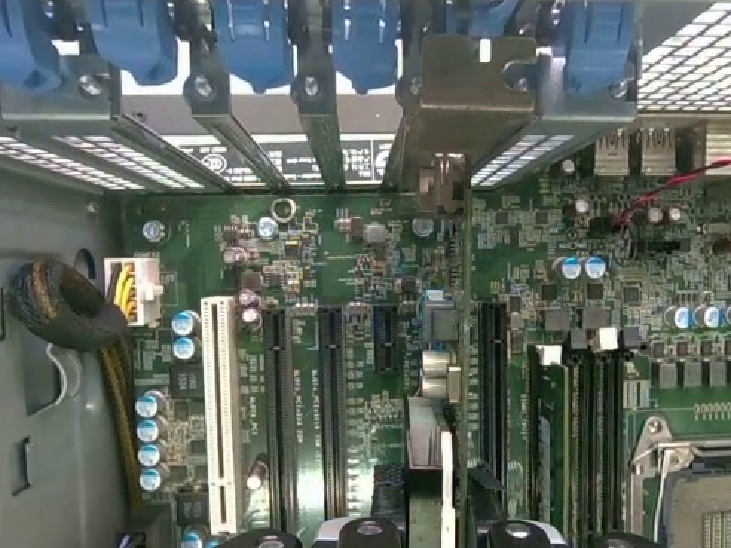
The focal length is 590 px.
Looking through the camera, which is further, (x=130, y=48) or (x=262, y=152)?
(x=262, y=152)

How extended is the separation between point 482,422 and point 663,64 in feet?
0.455

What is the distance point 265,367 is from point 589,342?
0.399ft

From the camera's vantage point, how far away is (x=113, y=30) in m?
0.101

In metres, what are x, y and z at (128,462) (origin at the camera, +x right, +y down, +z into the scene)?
(-0.088, 0.070, 0.219)

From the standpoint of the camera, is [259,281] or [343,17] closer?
[343,17]

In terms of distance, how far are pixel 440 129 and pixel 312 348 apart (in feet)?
0.391

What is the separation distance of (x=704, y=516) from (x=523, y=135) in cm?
19.0

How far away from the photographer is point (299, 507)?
223 millimetres

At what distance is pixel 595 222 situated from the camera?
0.724ft

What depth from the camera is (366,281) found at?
0.225 meters

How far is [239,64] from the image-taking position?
104 millimetres

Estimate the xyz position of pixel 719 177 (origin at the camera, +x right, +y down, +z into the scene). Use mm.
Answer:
(128, -35, 203)

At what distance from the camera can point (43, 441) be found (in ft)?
0.577

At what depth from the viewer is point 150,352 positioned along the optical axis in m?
0.222

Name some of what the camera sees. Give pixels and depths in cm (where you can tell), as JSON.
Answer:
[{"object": "motherboard", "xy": [675, 281], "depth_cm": 22.5}, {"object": "gpu", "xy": [436, 386]}]

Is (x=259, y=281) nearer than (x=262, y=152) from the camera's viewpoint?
No

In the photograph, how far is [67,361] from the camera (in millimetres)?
186
